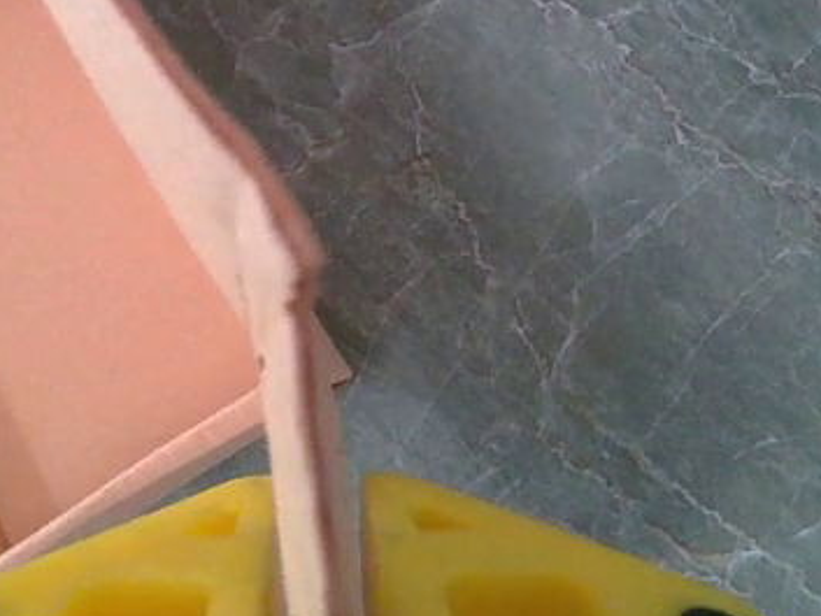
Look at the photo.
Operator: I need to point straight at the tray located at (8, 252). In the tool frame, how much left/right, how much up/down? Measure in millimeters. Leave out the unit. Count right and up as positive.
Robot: (-80, -48)
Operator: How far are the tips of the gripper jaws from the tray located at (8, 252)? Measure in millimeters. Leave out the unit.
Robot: 162
